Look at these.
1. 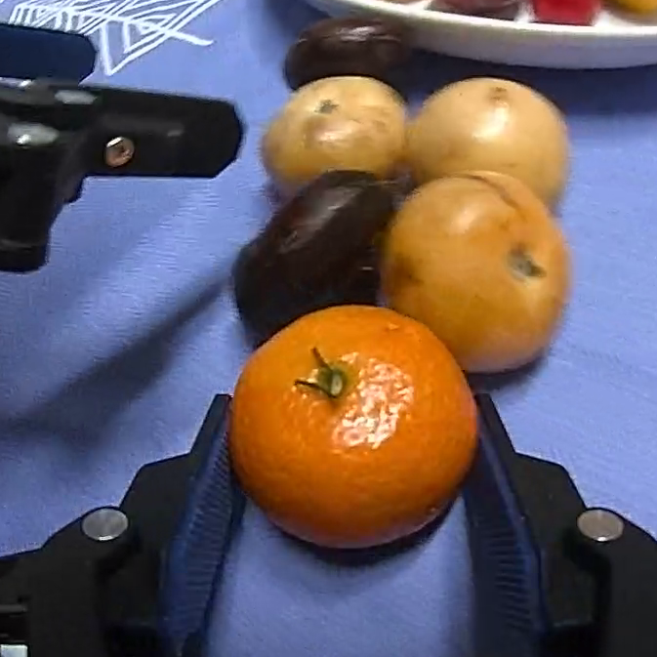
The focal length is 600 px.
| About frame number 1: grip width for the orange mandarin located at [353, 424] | 4.3 centimetres |
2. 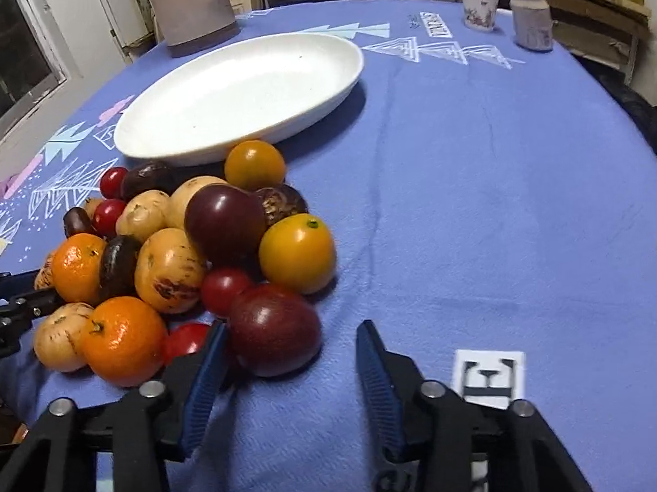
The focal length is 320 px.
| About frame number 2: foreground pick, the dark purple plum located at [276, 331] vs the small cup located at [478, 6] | the dark purple plum |
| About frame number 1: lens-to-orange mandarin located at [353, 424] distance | 9.1 centimetres |
